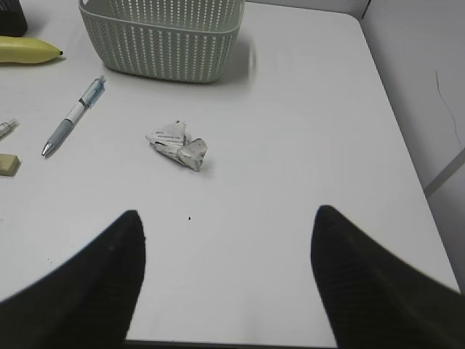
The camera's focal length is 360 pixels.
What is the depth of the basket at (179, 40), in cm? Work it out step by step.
Real size ≈ 18.7 cm
Edge pixels: (91, 41), (235, 41)
Apparent size = 235 - 91 = 144 px
Distance from the camera = focal length × real size / apparent size = 360 × 18.7 / 144 = 46.8 cm
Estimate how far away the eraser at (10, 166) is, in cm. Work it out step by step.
Real size ≈ 2.3 cm
Edge pixels: (10, 155), (10, 176)
Apparent size = 176 - 155 = 21 px
Distance from the camera = focal length × real size / apparent size = 360 × 2.3 / 21 = 39.4 cm
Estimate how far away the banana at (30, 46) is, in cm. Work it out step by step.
Real size ≈ 3.3 cm
Edge pixels: (30, 62), (31, 37)
Apparent size = √((31 - 30)² + (62 - 37)²) = 25 px
Distance from the camera = focal length × real size / apparent size = 360 × 3.3 / 25 = 47.5 cm
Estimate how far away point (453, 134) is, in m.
0.443
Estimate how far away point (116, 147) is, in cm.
42.4
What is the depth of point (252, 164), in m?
0.433
